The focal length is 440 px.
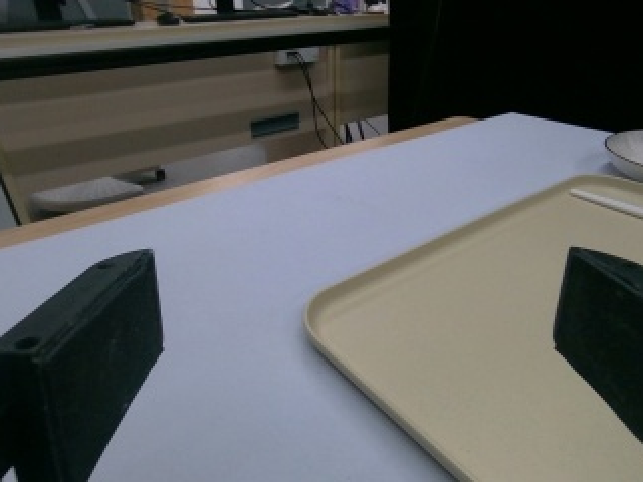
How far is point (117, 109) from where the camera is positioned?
4.221 ft

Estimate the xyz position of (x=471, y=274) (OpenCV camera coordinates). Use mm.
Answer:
(108, 24, 318)

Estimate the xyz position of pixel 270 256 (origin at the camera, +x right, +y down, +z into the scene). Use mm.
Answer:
(-41, 12, 350)

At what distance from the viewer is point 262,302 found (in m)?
0.30

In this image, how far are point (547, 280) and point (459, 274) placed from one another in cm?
6.0

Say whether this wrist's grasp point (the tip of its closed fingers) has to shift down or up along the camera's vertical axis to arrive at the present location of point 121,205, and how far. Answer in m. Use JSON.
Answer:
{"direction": "up", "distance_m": 0.048}

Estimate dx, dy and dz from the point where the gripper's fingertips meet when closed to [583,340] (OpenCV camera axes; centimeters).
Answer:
(4.6, 1.3, -2.5)

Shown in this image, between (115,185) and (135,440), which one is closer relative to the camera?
(135,440)

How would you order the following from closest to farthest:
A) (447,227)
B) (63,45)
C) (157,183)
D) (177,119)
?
(447,227)
(63,45)
(177,119)
(157,183)

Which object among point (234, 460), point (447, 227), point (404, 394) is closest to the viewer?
point (234, 460)

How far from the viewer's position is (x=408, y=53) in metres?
1.43

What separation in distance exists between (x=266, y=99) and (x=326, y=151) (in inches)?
39.92

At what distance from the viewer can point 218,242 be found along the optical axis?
1.220 feet

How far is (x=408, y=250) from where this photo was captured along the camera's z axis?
0.33 m

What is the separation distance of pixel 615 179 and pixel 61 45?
1.25 m

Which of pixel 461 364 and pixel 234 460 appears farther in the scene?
pixel 461 364

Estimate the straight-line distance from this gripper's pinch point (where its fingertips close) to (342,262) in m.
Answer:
0.23

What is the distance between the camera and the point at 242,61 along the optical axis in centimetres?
144.1

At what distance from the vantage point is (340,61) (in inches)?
65.05

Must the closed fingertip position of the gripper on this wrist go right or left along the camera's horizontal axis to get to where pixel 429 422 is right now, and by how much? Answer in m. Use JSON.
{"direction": "right", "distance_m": 0.045}

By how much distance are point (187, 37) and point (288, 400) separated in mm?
1236

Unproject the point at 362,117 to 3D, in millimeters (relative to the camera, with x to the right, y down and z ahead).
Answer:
(171, -516, 1824)

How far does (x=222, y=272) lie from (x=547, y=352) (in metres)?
0.22

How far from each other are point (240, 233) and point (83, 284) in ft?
1.01

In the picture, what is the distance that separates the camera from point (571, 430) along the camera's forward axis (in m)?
0.20

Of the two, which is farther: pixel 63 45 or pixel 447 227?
pixel 63 45

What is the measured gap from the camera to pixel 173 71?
1332mm
